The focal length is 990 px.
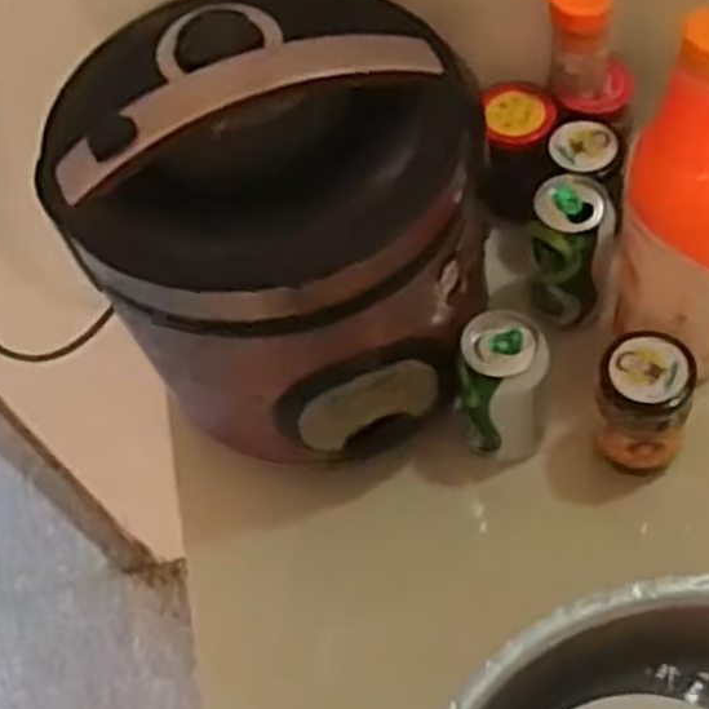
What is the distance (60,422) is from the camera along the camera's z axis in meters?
1.11

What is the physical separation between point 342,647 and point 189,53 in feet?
1.28

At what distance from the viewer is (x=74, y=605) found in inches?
52.69

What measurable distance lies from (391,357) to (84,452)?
603mm

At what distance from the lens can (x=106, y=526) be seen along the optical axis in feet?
4.15

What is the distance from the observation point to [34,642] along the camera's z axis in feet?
4.33

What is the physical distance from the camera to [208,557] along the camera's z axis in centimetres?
72.7

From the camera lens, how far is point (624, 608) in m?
0.55

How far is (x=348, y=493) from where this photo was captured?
731 millimetres

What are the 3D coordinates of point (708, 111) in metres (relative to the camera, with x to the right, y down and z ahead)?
(0.207, -0.141, 0.574)

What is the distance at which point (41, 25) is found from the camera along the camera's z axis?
29.84 inches

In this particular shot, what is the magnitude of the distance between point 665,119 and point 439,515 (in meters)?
0.47

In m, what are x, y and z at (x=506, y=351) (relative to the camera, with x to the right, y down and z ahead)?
(0.102, -0.001, 0.655)

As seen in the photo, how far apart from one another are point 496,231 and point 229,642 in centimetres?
39.0

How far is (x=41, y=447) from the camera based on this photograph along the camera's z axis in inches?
43.94

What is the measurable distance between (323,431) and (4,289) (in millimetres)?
372

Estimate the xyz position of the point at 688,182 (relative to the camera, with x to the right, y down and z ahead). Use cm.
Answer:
(20.7, -10.6, 60.6)
